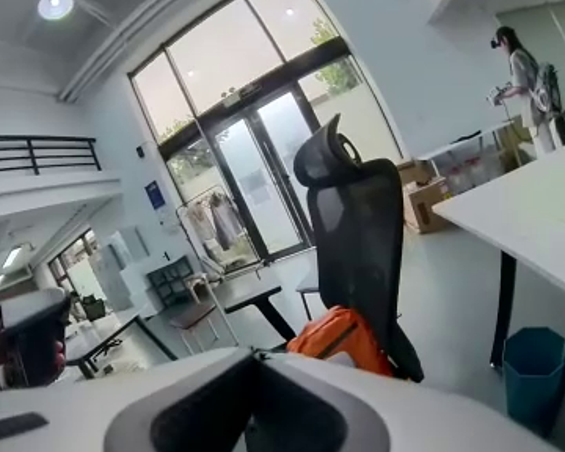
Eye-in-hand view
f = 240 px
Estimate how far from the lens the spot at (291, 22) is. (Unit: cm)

I'd estimate 296.1 cm.

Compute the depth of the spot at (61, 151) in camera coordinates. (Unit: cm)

It's about 298.4 cm away.

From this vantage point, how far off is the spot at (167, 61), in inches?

Depth: 134.6 in.

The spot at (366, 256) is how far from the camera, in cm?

58.6 cm from the camera.

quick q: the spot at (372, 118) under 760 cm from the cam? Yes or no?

yes

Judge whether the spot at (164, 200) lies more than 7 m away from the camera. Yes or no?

no

